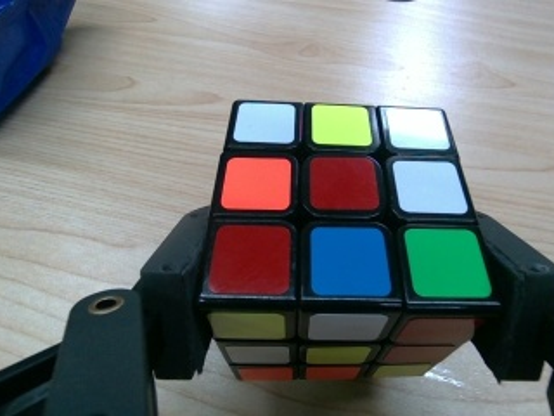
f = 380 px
Measured from the camera, the closer of point <189, 68> and the scrambled puzzle cube at <347, 234> is the scrambled puzzle cube at <347, 234>.
From the viewpoint of this photo, point <293, 333> is 7 centimetres away.
The range from the camera to point <168, 52> is 23 centimetres.
Point <85, 179> has a depth from the camera of 18 centimetres.
Looking at point <264, 356> and point <303, 71>, what sits nearer the lens is point <264, 356>.
Point <303, 71> and the scrambled puzzle cube at <347, 234> are 17 centimetres apart.
